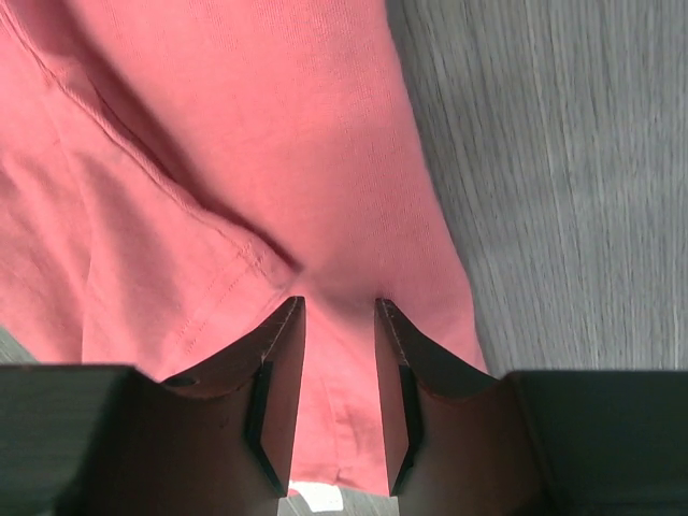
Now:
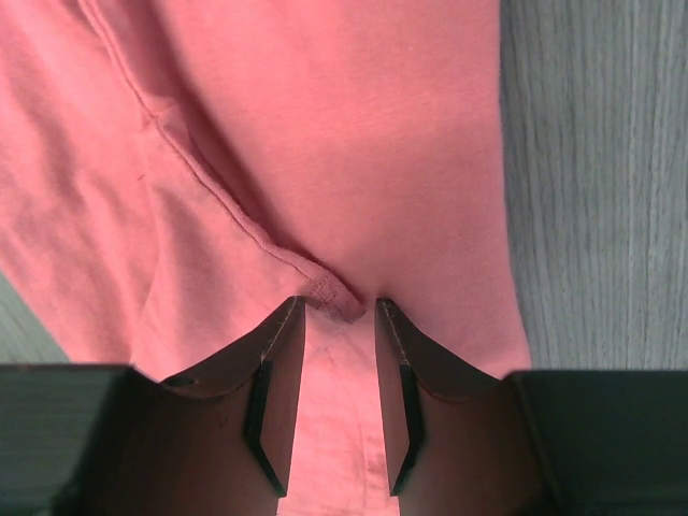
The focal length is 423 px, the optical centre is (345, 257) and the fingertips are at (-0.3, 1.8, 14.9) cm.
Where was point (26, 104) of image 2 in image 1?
out of view
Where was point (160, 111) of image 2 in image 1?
[61, 70]
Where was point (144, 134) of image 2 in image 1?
[50, 96]
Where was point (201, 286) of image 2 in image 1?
[138, 251]
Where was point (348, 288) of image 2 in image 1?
[277, 252]
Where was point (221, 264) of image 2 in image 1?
[154, 228]
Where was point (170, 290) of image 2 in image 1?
[106, 256]
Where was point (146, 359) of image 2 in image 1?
[96, 334]
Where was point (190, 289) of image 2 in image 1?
[127, 254]
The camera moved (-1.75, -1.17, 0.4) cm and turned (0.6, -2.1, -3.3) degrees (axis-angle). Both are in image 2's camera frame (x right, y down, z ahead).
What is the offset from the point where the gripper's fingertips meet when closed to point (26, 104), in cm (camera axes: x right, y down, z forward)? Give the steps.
In image 1: out of view, so can't triangulate
Depth ≈ 15.0 cm
Right of the camera ≈ -11.5 cm
Down from the camera ≈ -5.5 cm
Offset = (right, down, depth) - fingertips = (-11.5, -5.5, 15.0) - (-0.3, 1.8, 14.9) = (-11.2, -7.3, 0.1) cm
If I closed now, would that point be between the fingertips? no
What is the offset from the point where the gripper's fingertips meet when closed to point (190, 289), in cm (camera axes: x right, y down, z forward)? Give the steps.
In image 1: (127, 254)
Lens distortion: small
With the camera's turn undone = (127, 254) rotated by (-0.6, 2.1, 3.3) degrees = (147, 247)
Shift in x = 147 - 190 = -43 px
Pixels from centre = 147 - 345 = -198 px
Depth = (focal length × move right - pixels from centre × move ahead) / shift = (423 × (-1.75) - (-198) × 0.4) / (-43) = (-740.25 - (-79.2)) / (-43) = -661.05 / (-43) = 15.4 cm
Right of the camera = (x - centre x) × depth / focal length = (190 - 345) × 15.4 / 423 = -5.6 cm
Down from the camera = (y - centre y) × depth / focal length = (289 - 257) × 15.4 / 423 = 1.2 cm
Offset = (right, down, depth) - fingertips = (-5.6, 1.2, 15.4) - (-0.3, 1.8, 14.9) = (-5.3, -0.6, 0.5) cm
If I closed now, would that point be between the fingertips? no
